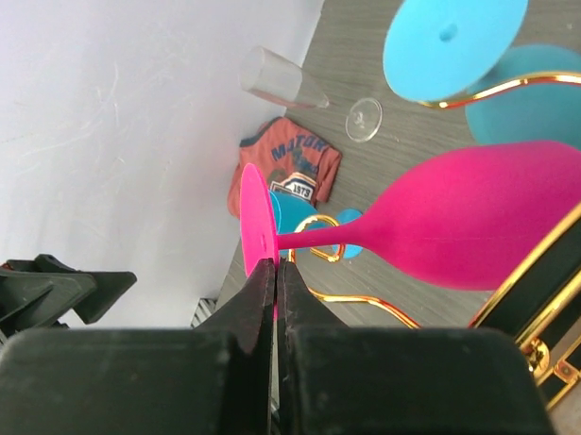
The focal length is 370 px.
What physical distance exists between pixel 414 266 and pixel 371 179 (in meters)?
0.380

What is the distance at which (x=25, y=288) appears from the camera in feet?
1.030

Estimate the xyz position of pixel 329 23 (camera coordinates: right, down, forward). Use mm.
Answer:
(69, -347, 664)

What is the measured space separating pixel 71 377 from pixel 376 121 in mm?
559

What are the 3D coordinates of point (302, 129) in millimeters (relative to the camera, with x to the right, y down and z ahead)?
(21, -154, 654)

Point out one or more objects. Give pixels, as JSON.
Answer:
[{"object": "pink wine glass", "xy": [476, 220]}]

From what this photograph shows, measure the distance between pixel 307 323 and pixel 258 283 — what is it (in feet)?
0.109

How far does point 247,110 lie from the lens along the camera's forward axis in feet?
2.460

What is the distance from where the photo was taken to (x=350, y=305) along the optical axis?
538 millimetres

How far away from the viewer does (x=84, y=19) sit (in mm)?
542

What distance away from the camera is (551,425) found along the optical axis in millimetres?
31

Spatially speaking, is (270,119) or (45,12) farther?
(270,119)

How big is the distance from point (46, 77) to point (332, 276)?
527 millimetres

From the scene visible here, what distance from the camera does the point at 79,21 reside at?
0.541m

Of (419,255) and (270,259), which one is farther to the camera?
(419,255)

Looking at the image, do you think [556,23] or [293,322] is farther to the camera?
[556,23]

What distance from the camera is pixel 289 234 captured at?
0.539 ft

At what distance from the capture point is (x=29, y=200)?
1.974 ft
